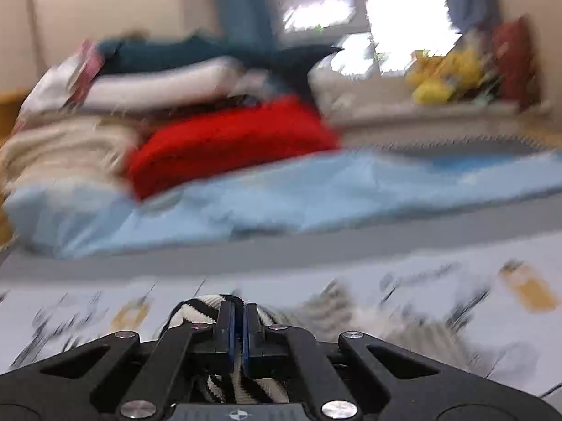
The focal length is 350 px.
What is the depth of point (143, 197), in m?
0.899
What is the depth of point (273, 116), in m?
0.758
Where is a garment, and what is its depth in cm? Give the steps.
Position in the image: (198, 148)
Opposite edges: (220, 111), (235, 170)
Apparent size = √((235 - 220)² + (170 - 111)²) = 61 px
Real size ≈ 14.5 cm
Depth = focal length · real size / apparent size = 350 · 14.5 / 61 = 83.2 cm
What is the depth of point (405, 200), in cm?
58.4
